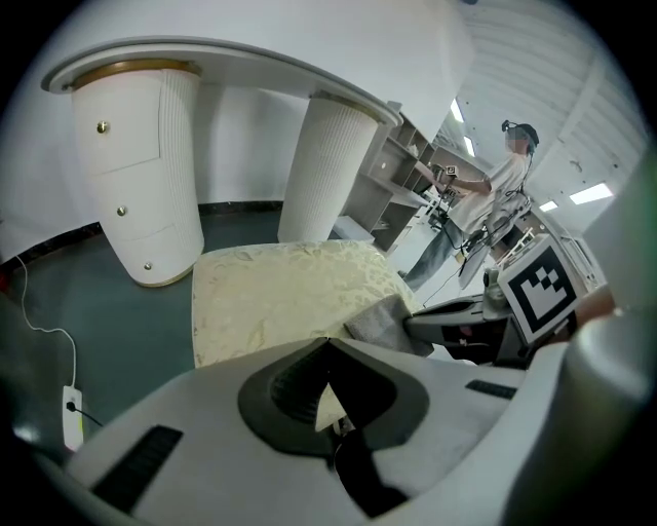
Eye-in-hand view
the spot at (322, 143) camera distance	47.6 cm
